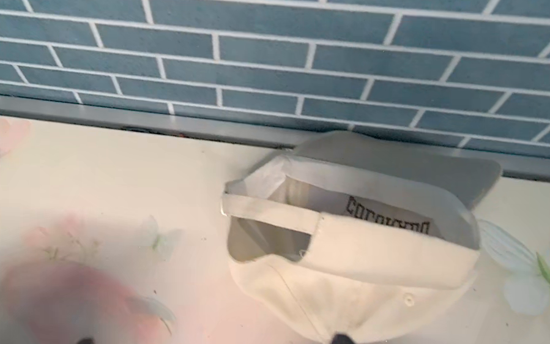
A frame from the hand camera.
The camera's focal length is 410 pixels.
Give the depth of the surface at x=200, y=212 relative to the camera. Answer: The depth is 45.0 cm.
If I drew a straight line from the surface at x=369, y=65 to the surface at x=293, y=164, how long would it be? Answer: 11.8 cm
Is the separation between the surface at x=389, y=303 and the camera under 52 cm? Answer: Yes.
